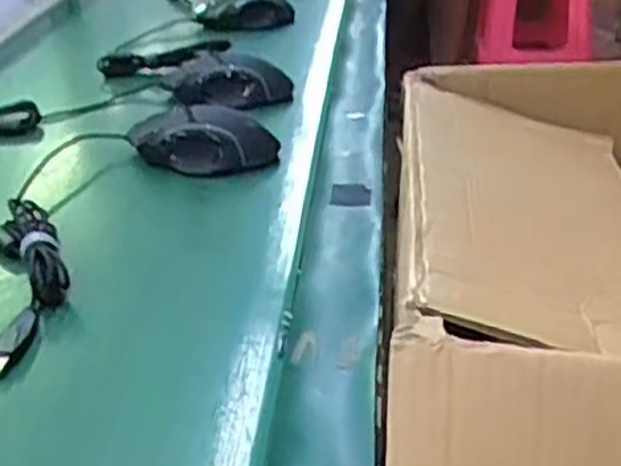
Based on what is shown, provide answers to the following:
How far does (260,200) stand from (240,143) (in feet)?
0.19

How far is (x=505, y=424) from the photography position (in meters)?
0.36

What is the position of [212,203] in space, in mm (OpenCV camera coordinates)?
(-69, -21, 618)

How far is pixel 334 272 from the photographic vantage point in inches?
20.97

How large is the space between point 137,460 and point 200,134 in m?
0.30

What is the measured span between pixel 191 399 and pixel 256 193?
21.9cm

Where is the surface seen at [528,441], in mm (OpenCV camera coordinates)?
(91, 87, 359)

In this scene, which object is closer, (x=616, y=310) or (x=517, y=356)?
(x=517, y=356)

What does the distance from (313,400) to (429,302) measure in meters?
0.08

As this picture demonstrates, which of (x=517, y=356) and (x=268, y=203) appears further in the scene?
(x=268, y=203)

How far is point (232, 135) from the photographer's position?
25.59 inches

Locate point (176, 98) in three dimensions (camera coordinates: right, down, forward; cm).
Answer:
(-12.1, -12.2, 79.0)

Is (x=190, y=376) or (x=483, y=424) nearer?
(x=483, y=424)

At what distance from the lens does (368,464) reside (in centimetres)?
38.1

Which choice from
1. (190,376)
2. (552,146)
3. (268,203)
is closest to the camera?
(190,376)

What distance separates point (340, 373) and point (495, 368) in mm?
103

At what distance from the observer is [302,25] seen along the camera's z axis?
1125mm

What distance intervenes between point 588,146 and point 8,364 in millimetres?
456

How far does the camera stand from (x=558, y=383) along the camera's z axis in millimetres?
355

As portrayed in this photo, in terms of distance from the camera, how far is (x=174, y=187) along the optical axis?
2.122 ft

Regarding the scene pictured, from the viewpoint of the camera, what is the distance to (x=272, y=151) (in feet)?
2.17

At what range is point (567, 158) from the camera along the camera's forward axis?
0.69 metres

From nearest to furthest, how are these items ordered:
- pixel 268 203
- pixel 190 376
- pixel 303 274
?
pixel 190 376 → pixel 303 274 → pixel 268 203
